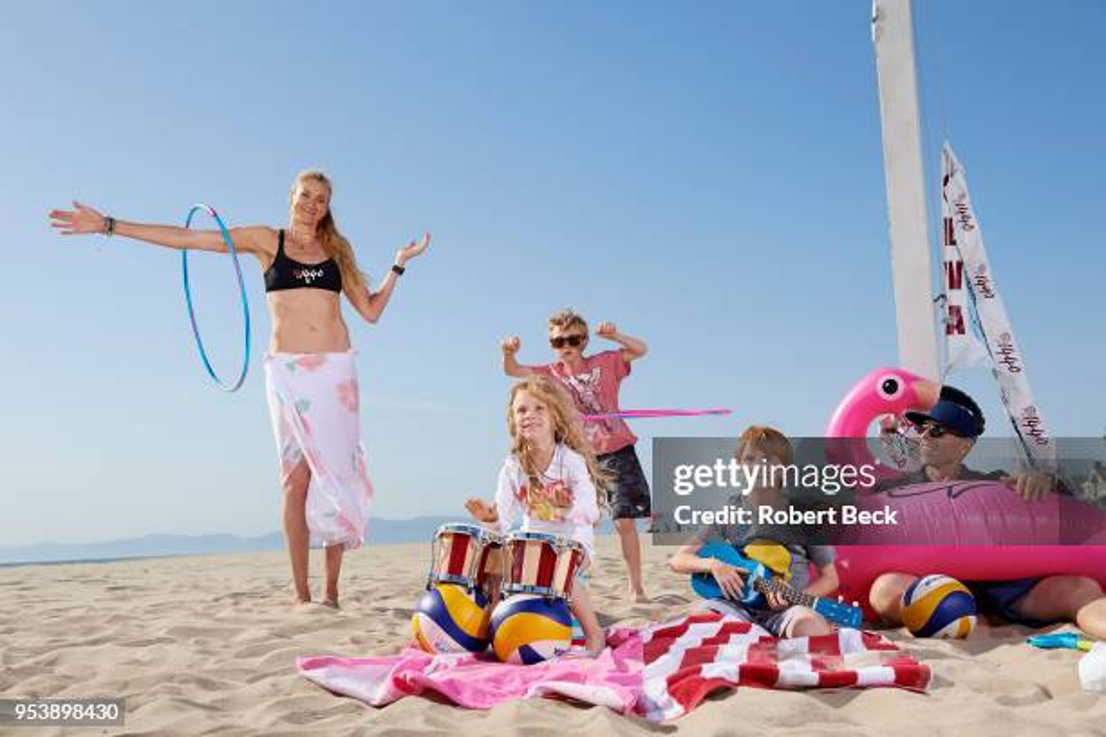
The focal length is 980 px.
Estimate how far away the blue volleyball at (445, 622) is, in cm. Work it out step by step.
Opposite edges: (412, 618), (489, 618)
True span ≈ 31.0 cm
Apparent span = 489 - 412 = 77 px
Depth = focal length × true span / apparent span = 980 × 31.0 / 77 = 394.5 cm
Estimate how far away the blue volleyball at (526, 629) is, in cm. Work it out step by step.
Opposite edges: (489, 629), (574, 629)
True span ≈ 32.7 cm
Apparent span = 574 - 489 = 85 px
Depth = focal length × true span / apparent span = 980 × 32.7 / 85 = 377.0 cm
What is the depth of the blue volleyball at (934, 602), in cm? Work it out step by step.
Opposite edges: (900, 606), (977, 606)
True span ≈ 34.5 cm
Apparent span = 977 - 900 = 77 px
Depth = focal length × true span / apparent span = 980 × 34.5 / 77 = 439.1 cm
